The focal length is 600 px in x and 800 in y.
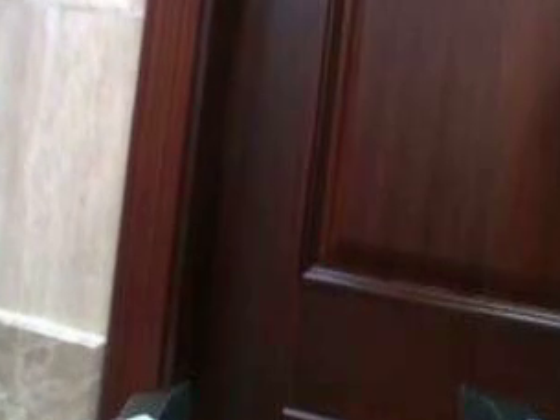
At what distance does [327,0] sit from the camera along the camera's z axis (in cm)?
77.4

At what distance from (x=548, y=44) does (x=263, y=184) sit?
1.218 feet

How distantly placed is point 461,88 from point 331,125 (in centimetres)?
16.4

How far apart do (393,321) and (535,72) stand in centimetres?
28.4

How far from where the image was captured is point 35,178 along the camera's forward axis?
734mm

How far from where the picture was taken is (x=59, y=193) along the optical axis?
0.727 metres

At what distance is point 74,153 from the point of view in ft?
2.390

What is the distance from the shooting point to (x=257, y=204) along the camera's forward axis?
30.48 inches

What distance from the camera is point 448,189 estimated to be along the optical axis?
730 millimetres

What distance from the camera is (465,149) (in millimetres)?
729

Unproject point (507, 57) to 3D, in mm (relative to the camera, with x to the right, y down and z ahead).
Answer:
(279, -140, 725)

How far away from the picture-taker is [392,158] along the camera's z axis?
746mm

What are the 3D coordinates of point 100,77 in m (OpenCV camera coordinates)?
(-0.215, -0.120, 0.732)

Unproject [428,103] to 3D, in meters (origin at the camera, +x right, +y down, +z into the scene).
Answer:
(0.186, -0.100, 0.741)

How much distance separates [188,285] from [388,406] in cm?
26.5

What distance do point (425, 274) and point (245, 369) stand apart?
0.793 feet

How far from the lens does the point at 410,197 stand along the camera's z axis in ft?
2.423

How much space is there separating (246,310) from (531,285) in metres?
0.347
